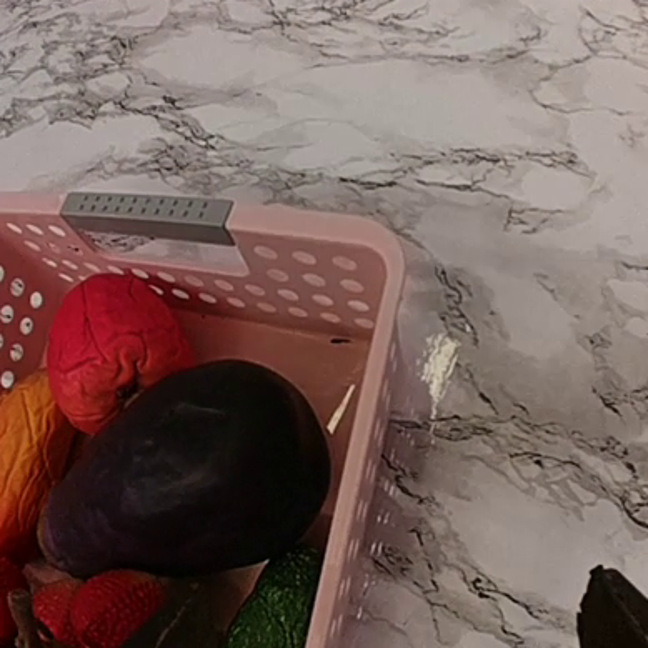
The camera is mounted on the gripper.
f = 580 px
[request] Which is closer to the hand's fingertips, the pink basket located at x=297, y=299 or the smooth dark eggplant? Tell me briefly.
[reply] That would be the smooth dark eggplant.
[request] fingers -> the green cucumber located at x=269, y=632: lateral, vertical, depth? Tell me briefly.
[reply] Travel 0.043 m left, 0.091 m down and 0.054 m forward.
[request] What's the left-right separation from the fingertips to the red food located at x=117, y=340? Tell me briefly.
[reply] Estimate: 0.104 m left.
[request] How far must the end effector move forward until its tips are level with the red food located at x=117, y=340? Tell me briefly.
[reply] 0.120 m forward.
